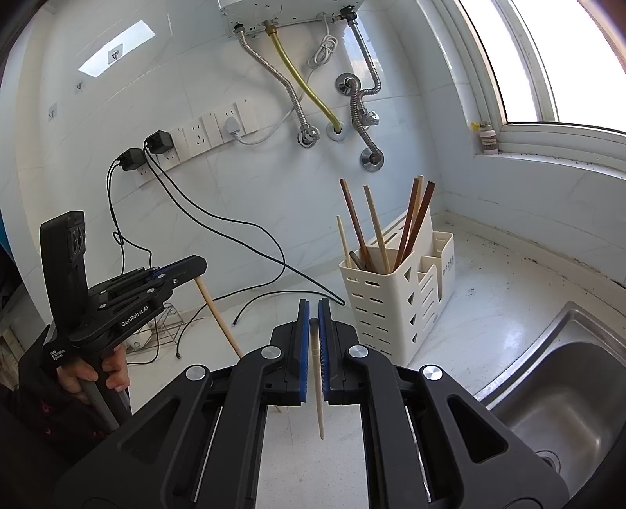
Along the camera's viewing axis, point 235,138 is 19.5 inches out.
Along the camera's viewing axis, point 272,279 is 24.9 inches out.
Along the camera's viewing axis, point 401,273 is 9.6 inches out.
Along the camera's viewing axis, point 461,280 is 16.4 inches out.
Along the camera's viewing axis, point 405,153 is 23.0 inches out.
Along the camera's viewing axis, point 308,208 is 23.2 inches out.
